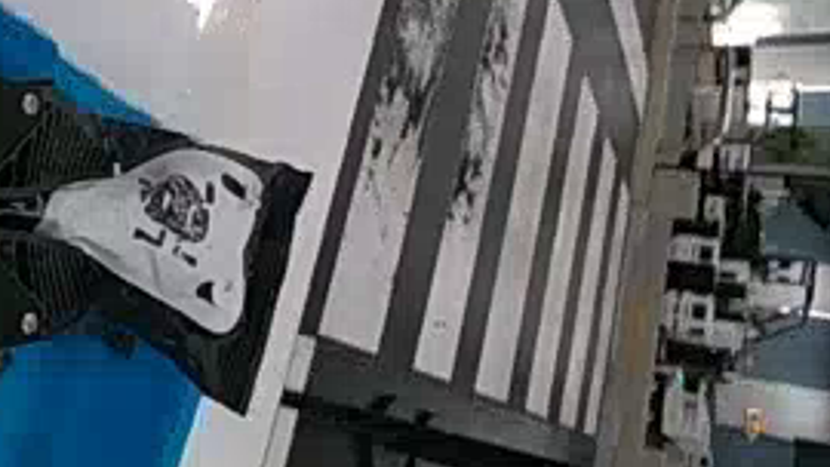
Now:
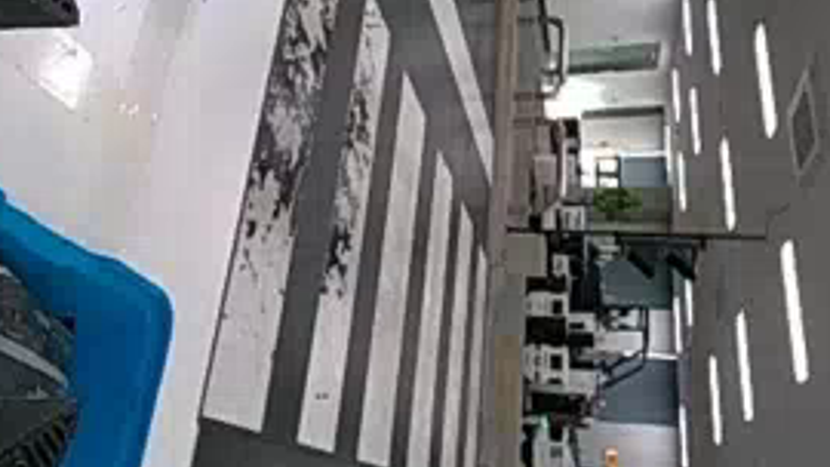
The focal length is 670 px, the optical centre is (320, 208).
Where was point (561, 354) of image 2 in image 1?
[705, 304]
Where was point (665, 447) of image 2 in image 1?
[820, 412]
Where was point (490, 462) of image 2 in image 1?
[615, 411]
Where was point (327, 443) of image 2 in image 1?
[444, 373]
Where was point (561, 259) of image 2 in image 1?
[715, 202]
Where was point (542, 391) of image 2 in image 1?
[679, 341]
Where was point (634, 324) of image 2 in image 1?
[797, 277]
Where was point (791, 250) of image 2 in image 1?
out of view
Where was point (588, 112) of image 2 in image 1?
[765, 38]
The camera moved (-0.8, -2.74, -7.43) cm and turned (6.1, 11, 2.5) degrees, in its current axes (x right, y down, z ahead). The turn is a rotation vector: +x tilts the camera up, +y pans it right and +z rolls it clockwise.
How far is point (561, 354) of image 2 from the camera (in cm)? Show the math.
Same point in image 1: (705, 304)
Lens distortion: small
Corrected for the turn = (705, 304) rotated by (-6.1, -11, -2.5) degrees = (559, 354)
Parallax in x = 559 − 561 = -2 px, too small to triangulate
Depth ≈ 912.7 cm
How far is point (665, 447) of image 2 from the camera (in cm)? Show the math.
Same point in image 1: (820, 412)
Lens distortion: small
Corrected for the turn = (820, 412) rotated by (-6.1, -11, -2.5) degrees = (665, 446)
Parallax in y = 446 − 447 = -1 px, too small to triangulate
Depth ≈ 1153.0 cm
